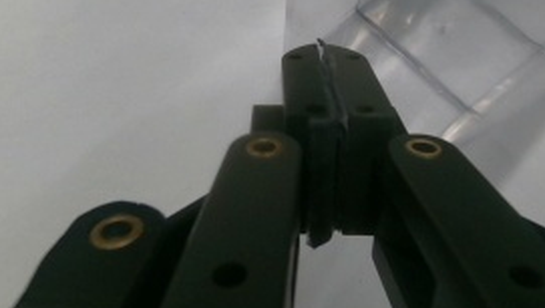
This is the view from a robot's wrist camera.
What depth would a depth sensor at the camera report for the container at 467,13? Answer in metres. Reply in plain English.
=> 0.163 m from the camera.
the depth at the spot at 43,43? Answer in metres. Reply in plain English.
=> About 0.157 m from the camera.
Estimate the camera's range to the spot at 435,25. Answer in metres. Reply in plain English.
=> Roughly 0.161 m.
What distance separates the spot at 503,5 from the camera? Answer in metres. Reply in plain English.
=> The spot at 503,5 sits about 0.164 m away.
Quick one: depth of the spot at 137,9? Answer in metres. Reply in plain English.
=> That's 0.162 m.
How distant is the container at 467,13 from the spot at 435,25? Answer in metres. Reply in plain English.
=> The distance is about 0.015 m.
